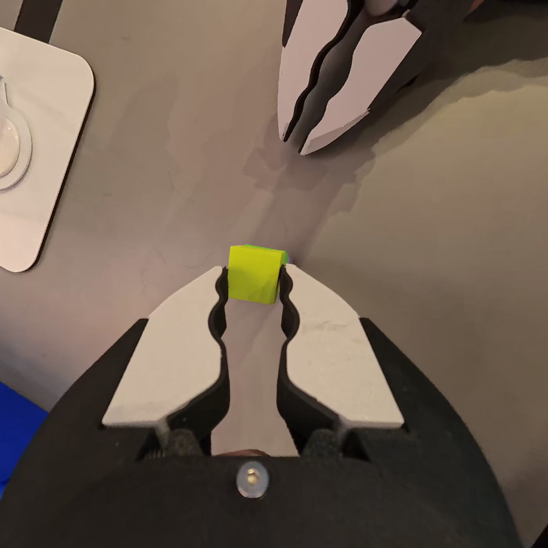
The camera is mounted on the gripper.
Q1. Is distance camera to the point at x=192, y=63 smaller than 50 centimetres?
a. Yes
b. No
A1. a.

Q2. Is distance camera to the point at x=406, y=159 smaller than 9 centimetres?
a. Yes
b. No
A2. b.

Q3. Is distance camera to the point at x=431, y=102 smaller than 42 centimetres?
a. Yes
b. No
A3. a.

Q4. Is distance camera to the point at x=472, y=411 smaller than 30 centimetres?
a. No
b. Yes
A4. b.

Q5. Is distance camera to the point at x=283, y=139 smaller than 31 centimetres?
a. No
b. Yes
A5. b.

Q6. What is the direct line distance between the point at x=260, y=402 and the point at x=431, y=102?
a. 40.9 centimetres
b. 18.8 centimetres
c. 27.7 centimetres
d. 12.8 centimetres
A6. c.

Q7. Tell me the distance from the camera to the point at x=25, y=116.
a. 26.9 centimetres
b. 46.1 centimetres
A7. a.

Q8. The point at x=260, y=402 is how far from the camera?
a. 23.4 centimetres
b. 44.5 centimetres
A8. a.

